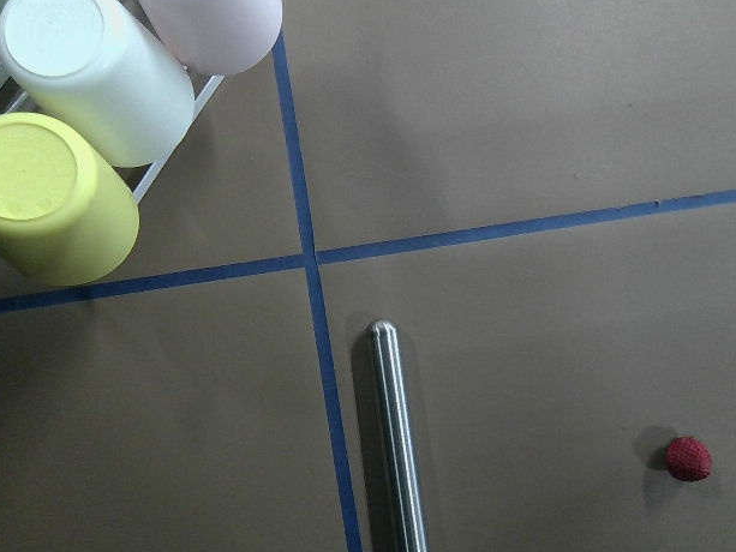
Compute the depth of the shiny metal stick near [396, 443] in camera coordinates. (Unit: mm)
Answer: 378 mm
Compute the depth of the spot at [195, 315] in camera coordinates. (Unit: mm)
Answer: 391 mm
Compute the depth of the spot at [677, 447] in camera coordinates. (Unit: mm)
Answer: 388 mm
